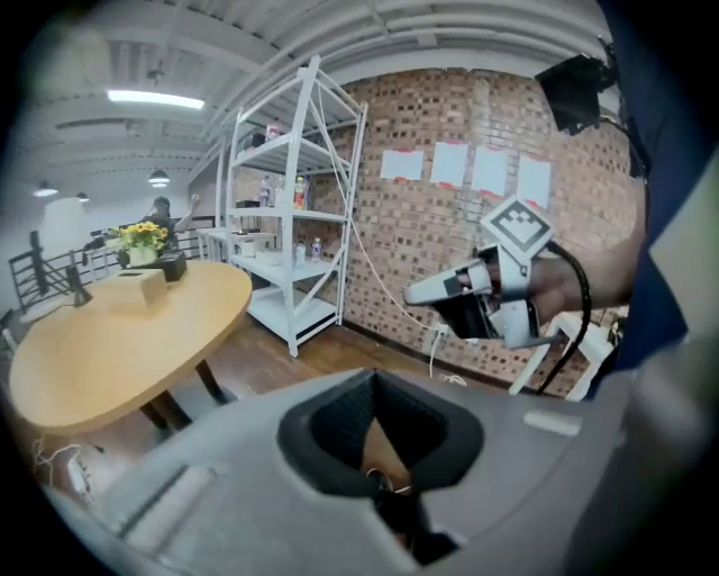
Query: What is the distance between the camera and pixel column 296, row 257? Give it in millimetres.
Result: Roughly 1092 millimetres from the viewpoint.
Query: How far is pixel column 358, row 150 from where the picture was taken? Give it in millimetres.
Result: About 1019 millimetres.
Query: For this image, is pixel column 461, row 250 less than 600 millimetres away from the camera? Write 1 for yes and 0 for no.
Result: 0
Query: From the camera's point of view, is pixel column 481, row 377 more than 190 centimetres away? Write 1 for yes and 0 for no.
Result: 0
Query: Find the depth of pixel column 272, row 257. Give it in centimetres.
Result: Roughly 108.9 centimetres from the viewpoint.
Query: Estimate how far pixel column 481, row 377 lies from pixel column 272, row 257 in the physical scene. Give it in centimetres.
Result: Somewhere around 175.8 centimetres.
